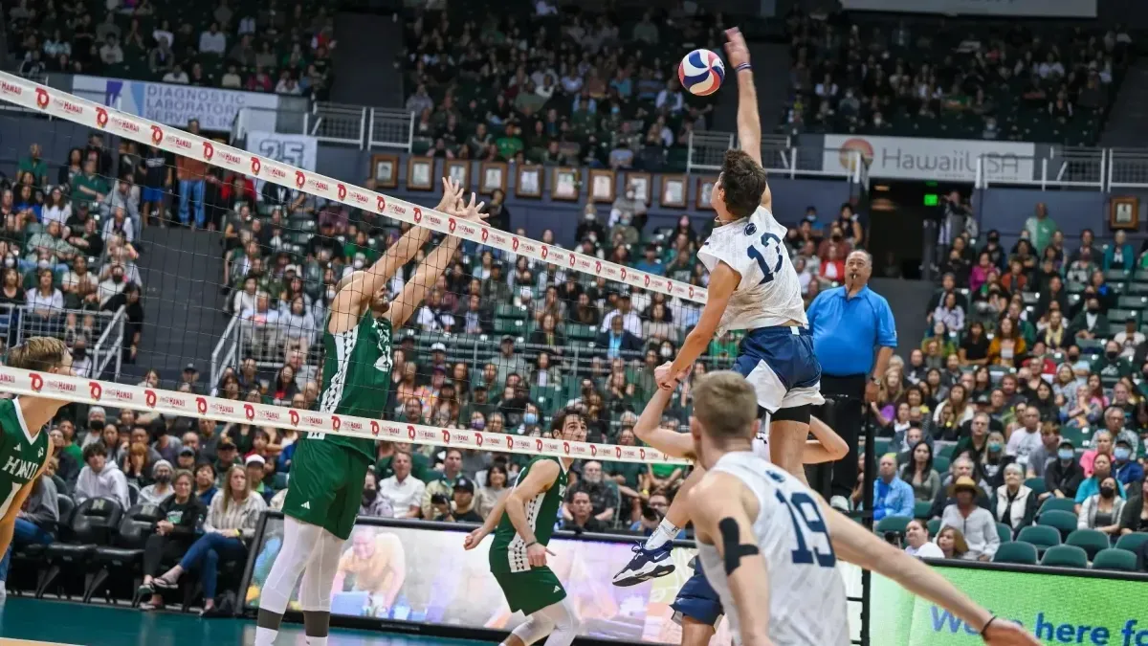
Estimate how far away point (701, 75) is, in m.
8.305
